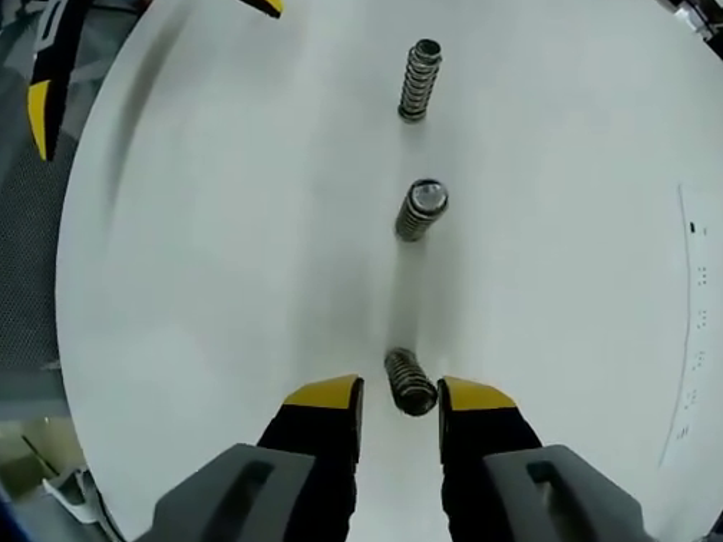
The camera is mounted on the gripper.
Input: How far is pixel x=567, y=273 from me, looking through this camera (inches)?
Output: 6 in
Input: What distance separates pixel x=299, y=357 from the camera (inches)?
Output: 6 in
Input: i need the depth for pixel x=443, y=248
Measure in inches.
Output: 6 in
